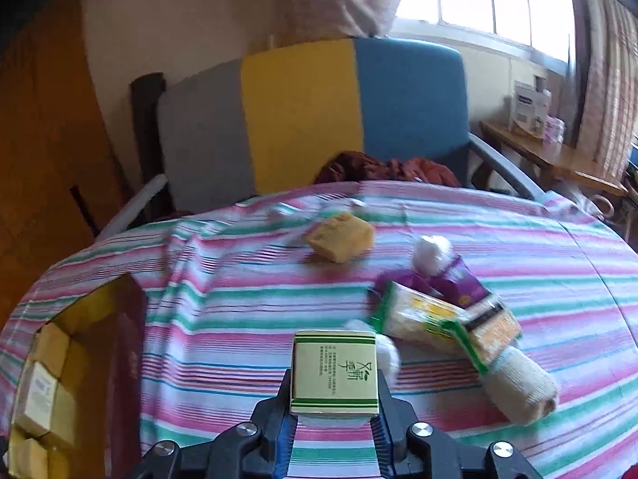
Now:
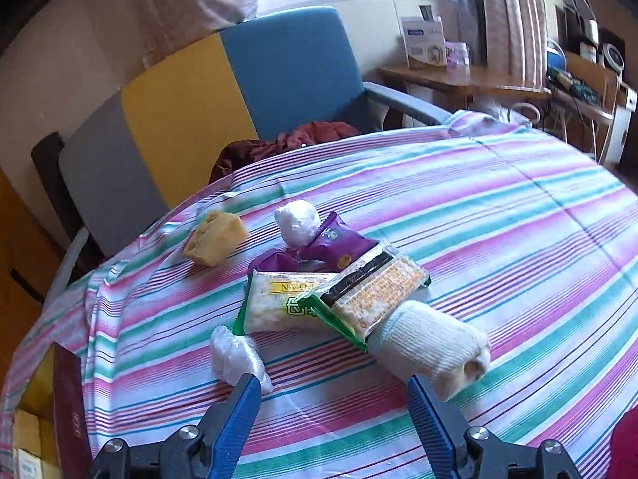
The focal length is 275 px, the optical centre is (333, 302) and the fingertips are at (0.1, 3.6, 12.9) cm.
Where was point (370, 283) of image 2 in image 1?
[492, 324]
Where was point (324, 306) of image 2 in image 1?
[463, 332]
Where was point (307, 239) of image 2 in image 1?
[438, 271]
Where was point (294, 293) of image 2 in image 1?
[432, 314]
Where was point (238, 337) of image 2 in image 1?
[381, 335]
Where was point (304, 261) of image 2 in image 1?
[430, 288]
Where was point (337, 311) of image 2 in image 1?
[472, 339]
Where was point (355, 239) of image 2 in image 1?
[475, 284]
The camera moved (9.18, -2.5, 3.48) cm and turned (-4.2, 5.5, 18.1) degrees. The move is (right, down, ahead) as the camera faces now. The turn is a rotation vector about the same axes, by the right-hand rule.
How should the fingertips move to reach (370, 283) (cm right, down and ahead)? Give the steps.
Match in image 1: (492, 324)
Lens distortion: too large to triangulate
Depth: about 19.4 cm
Right of the camera = (x - centre x) * depth / focal length = (370 - 333) * 19.4 / 275 = 2.6 cm
Down from the camera = (y - centre y) * depth / focal length = (283 - 302) * 19.4 / 275 = -1.3 cm
Offset = (right, down, depth) - fingertips = (2.6, -1.3, 19.4) - (0.1, 3.6, 12.9) = (2.5, -4.9, 6.5) cm
Would the fingertips close on that exact spot? no
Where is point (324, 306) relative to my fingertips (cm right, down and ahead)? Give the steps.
Match in image 1: (463, 332)
Lens distortion: too large to triangulate
Depth: about 17.9 cm
Right of the camera = (x - centre x) * depth / focal length = (324 - 333) * 17.9 / 275 = -0.6 cm
Down from the camera = (y - centre y) * depth / focal length = (306 - 302) * 17.9 / 275 = 0.3 cm
Offset = (right, down, depth) - fingertips = (-0.6, 0.3, 17.9) - (0.1, 3.6, 12.9) = (-0.7, -3.3, 5.0) cm
Would the fingertips close on that exact spot? no
